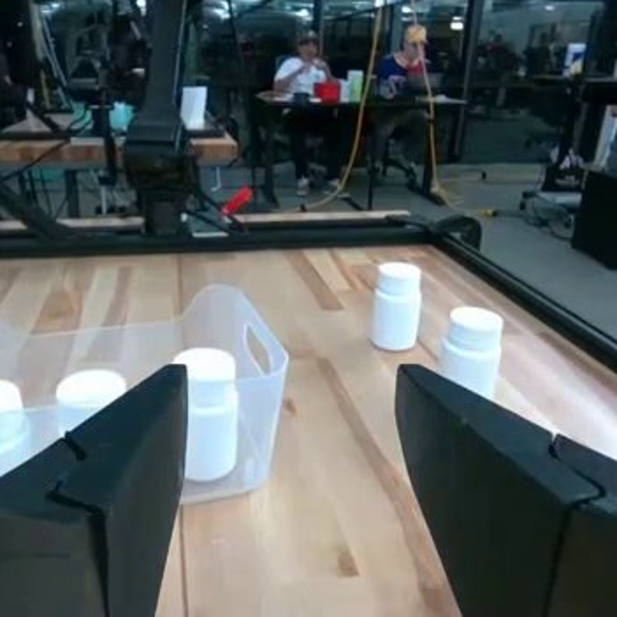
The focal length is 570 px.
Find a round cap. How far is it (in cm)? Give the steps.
Location: (473, 324)
Opposite edges: (449, 327), (501, 327)
Span in pixels = 501 − 449 = 52 px
Real span ≈ 3.5 cm
Depth = focal length × real span ÷ span in pixels = 570 × 3.5 ÷ 52 = 38.4 cm
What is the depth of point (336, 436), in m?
0.39
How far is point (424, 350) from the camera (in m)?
0.51
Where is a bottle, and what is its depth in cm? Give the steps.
Location: (396, 324)
Opposite edges: (392, 351), (402, 263)
Span in pixels = √((402 − 392)² + (351 − 263)²) = 89 px
Real span ≈ 7.8 cm
Depth = focal length × real span ÷ span in pixels = 570 × 7.8 ÷ 89 = 50.0 cm
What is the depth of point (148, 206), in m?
0.74
